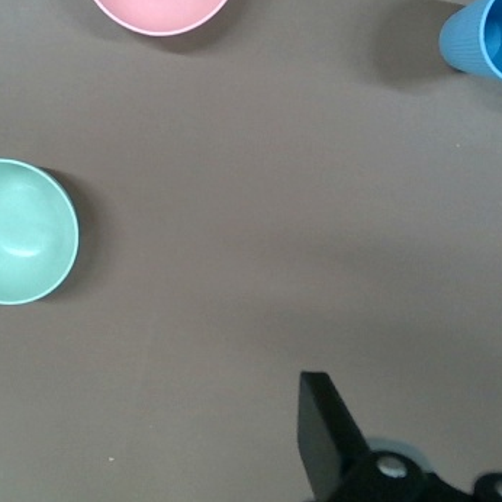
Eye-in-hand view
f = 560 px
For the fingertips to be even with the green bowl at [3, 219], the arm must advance 0.388 m.
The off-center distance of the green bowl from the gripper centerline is 0.155 m left.
